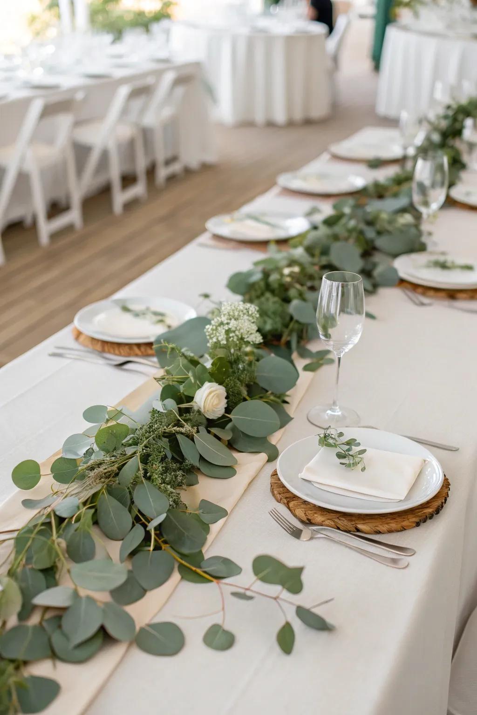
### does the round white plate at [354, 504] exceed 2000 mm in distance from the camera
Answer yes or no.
no

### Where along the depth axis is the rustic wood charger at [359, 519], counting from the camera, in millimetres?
About 1606 mm from the camera.

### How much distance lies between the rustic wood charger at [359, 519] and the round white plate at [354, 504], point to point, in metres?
roughly 0.024 m

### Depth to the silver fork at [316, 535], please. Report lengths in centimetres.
The camera is 159.6 cm from the silver fork at [316, 535].

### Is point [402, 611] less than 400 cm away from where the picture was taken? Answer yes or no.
yes

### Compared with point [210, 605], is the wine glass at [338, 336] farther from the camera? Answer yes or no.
yes

